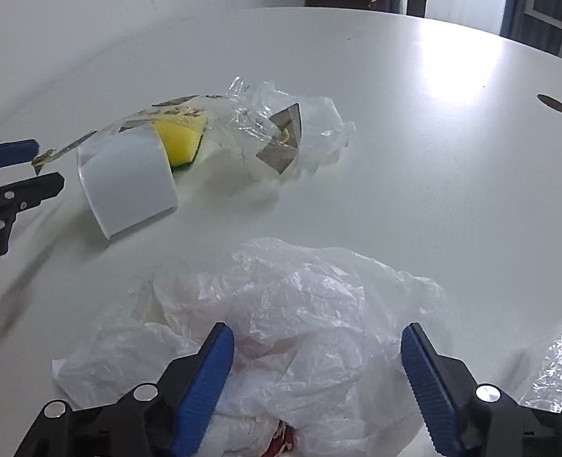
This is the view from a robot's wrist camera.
[request] Looking at this photo, what's the depth of the spot at pixel (x=92, y=317)?
[reply] Maybe 0.173 meters.
[request] which is deeper the spot at pixel (x=283, y=332) or the spot at pixel (x=201, y=113)
[reply] The spot at pixel (x=201, y=113) is further away.
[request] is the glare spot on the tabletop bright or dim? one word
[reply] Bright
[request] Of the two, the crumpled white plastic bag seen at (x=298, y=317) and the white table seen at (x=482, y=177), which one is farther back?
[reply] The farther one is the white table.
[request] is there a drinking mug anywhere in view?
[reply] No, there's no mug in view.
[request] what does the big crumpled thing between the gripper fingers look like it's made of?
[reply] It looks like thin, translucent white plastic.
